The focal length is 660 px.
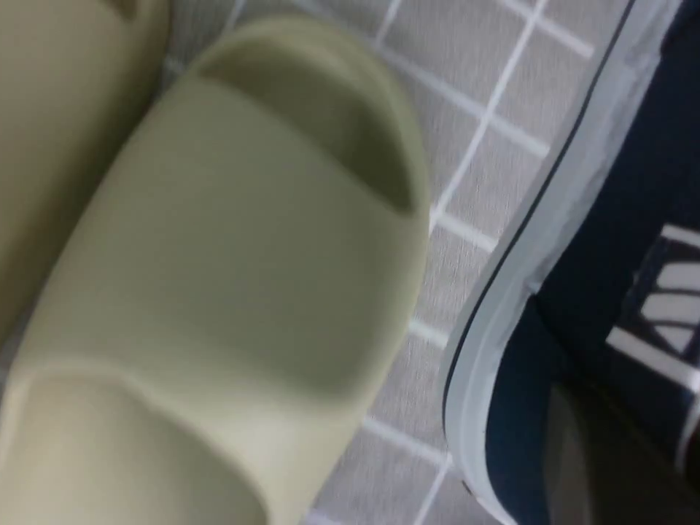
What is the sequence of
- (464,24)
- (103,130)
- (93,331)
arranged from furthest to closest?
(464,24), (103,130), (93,331)

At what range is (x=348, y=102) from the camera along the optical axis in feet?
0.749

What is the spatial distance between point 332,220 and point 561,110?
0.391ft

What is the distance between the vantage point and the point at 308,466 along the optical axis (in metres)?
0.190

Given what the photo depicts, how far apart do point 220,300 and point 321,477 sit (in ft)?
0.233

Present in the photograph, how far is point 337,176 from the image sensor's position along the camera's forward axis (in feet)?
0.656

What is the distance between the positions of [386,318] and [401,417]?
6.0 cm

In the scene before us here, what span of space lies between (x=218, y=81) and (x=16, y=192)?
0.071 metres

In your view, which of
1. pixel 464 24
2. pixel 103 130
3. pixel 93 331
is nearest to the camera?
pixel 93 331

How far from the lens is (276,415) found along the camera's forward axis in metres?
0.173

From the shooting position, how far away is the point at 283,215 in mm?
185

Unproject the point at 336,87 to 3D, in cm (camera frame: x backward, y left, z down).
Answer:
(-22.7, 0.5, -6.0)

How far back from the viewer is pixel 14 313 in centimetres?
20.2

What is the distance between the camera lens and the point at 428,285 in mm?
257

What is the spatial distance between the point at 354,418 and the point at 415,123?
10.4 cm

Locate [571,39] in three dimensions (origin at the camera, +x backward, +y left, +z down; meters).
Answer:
(-0.260, -0.085, -0.086)

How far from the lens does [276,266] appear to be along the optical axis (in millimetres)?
180

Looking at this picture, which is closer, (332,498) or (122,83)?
(122,83)

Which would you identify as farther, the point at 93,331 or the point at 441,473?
the point at 441,473

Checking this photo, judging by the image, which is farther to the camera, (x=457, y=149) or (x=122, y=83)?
(x=457, y=149)

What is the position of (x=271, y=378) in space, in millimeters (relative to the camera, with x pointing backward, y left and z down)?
(-173, 21, 31)

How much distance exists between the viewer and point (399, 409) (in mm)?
259
